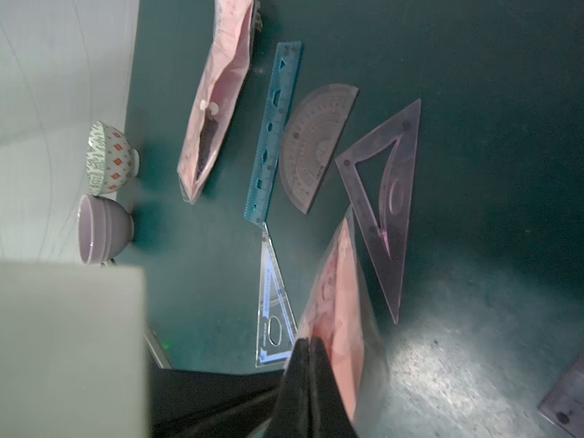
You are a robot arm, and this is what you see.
Please tell me the depth of the spot at pixel 224,161 as seen from the camera.
[1] 0.432 meters
[2] 0.295 meters
[3] 0.201 meters
[4] 0.138 meters
[2] 0.295 meters
Kindly provide the distance between the spot at pixel 406,293 and the spot at pixel 95,201.
[1] 0.324 meters
[2] 0.504 meters
[2] 0.504 meters
Can you tell how far the spot at pixel 73,109 is from the camera?
[1] 0.470 meters
[2] 0.670 meters
[1] 0.470 meters
Is the spot at pixel 95,201 more in the foreground than the spot at pixel 458,50?
[1] No
[2] Yes
[1] No
How far away from the viewer does the spot at pixel 12,39 sit?
[1] 0.229 meters
[2] 0.392 meters
[2] 0.392 meters
Let me know whether the spot at pixel 83,176 is farther from the camera than 0.8 meters.
[1] Yes
[2] No
[2] No
Compute the depth of the spot at pixel 406,293 in camera coordinates.
[1] 0.159 meters
[2] 0.084 meters
[1] 0.159 meters
